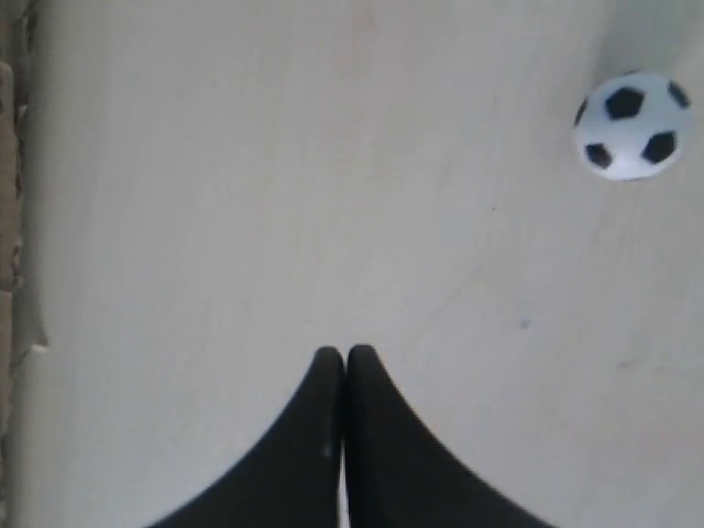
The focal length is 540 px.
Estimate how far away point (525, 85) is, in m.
0.20
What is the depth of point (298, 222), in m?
0.22
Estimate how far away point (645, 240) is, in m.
0.22
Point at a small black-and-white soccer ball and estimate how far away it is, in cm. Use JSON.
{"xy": [634, 123], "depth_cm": 17.0}
